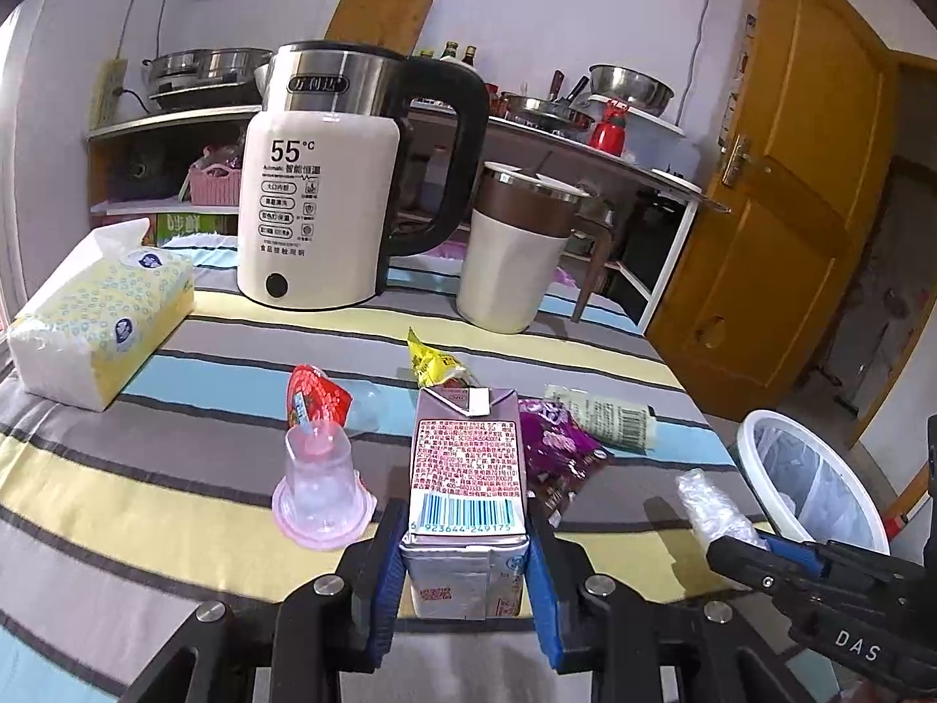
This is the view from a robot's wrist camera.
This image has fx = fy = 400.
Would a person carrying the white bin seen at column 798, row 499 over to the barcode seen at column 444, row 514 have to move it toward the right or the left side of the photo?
Left.
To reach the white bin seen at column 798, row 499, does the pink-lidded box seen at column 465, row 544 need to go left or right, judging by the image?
Right.
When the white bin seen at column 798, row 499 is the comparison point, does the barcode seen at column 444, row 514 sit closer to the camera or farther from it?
Closer.
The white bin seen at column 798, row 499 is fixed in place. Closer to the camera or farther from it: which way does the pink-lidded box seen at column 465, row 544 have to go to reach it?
Farther.
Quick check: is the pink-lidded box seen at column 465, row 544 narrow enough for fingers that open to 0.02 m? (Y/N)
N.
